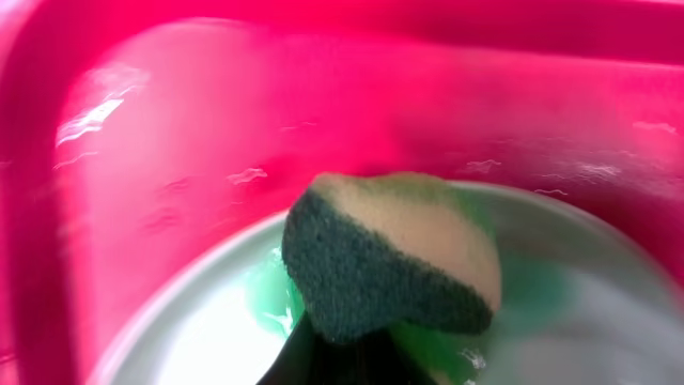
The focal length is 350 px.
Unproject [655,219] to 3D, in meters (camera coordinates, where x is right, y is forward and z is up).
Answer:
(0.101, 0.111, -0.008)

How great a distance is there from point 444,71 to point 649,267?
96 millimetres

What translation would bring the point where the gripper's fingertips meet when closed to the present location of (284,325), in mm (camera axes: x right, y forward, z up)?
(-16, 8, -6)

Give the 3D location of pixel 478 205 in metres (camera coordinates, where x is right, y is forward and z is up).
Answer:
(0.040, 0.103, -0.004)

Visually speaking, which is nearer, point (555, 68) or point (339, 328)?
point (339, 328)

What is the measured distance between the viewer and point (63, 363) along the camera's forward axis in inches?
3.75

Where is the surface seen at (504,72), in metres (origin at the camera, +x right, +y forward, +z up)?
(0.047, 0.099, 0.035)

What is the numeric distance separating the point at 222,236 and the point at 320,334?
0.042m

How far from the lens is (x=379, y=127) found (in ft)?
0.325

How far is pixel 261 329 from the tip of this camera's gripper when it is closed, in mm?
26

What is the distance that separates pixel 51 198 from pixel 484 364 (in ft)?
0.439

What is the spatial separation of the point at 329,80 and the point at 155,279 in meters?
0.076

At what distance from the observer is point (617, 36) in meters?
0.095

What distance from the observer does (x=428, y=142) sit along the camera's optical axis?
0.331 ft

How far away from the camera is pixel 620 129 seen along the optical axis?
4.13 inches

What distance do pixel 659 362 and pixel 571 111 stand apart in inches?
3.36

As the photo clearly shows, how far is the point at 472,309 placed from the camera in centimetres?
9.3

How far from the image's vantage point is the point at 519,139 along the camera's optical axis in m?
0.103

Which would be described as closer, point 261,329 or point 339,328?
point 339,328

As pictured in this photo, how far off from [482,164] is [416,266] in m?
0.041

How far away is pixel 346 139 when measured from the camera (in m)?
0.099

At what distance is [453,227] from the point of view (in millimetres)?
92

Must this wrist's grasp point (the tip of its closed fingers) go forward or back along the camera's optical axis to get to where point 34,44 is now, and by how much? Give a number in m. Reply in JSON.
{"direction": "back", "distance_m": 0.019}

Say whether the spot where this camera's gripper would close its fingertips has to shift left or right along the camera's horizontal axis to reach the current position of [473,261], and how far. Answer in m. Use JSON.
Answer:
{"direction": "right", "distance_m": 0.036}
